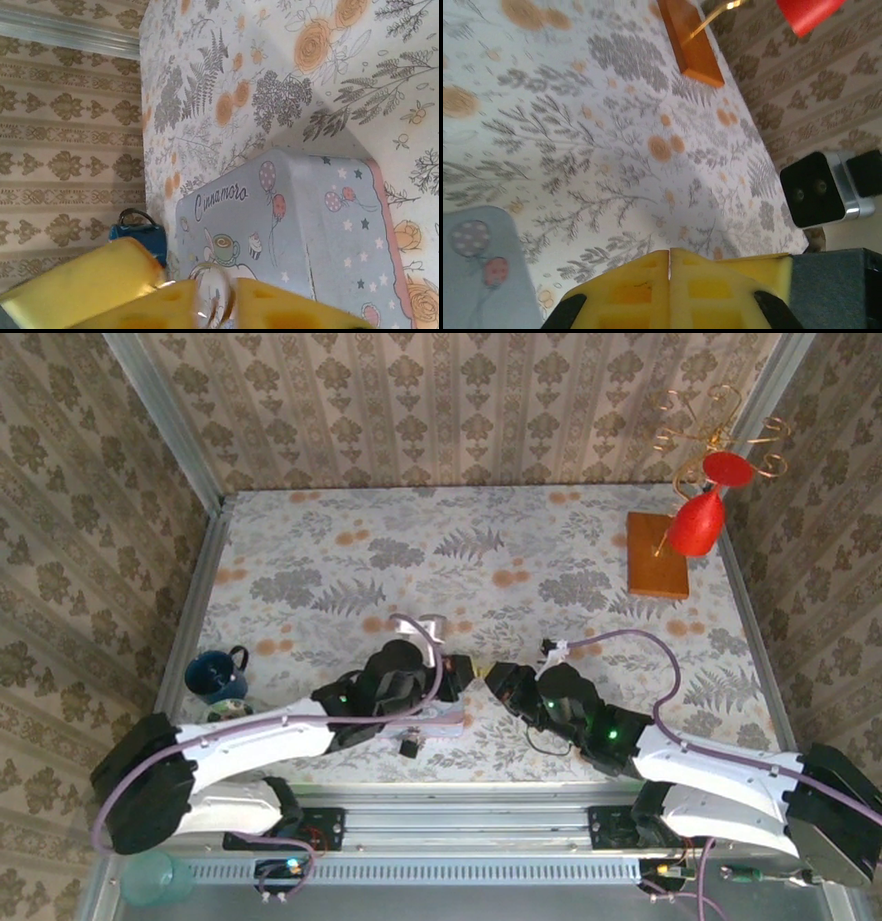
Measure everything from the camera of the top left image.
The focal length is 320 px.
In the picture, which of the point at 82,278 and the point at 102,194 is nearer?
the point at 82,278

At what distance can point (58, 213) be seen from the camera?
2.204ft

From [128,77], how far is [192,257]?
2.203ft

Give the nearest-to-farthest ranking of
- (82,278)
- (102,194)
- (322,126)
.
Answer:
(82,278) → (322,126) → (102,194)

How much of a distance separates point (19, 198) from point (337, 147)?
2.124 ft

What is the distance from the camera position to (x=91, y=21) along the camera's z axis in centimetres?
76.9

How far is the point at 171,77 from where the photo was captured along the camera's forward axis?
0.564m

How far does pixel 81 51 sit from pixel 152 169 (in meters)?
0.388

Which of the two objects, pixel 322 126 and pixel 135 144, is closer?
pixel 322 126

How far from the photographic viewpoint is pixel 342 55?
237mm

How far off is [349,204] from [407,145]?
5.2 centimetres

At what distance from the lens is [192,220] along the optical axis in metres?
0.277

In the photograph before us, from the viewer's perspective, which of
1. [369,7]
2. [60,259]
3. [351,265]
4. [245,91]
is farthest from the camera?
[60,259]

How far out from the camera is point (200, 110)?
455 millimetres

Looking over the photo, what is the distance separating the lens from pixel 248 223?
19.9 centimetres

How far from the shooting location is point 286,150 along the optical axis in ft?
0.581

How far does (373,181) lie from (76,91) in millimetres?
735

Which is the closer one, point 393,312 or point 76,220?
point 393,312

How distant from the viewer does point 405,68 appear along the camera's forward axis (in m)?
0.195

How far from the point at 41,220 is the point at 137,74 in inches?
17.11

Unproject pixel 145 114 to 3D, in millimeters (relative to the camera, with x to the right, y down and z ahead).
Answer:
(-162, -109, 707)

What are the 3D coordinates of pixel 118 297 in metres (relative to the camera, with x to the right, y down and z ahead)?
(-0.030, 0.040, 0.096)

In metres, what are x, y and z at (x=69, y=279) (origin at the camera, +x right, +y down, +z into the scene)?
(-0.044, 0.034, 0.093)
